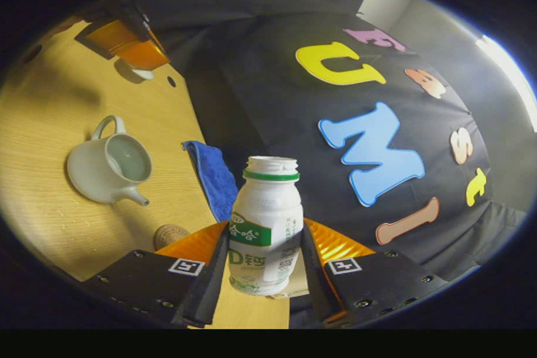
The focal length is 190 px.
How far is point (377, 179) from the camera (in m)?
0.482
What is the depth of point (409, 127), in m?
0.482
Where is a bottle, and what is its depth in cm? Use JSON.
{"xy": [266, 221], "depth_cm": 11.5}
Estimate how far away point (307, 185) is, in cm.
53.2
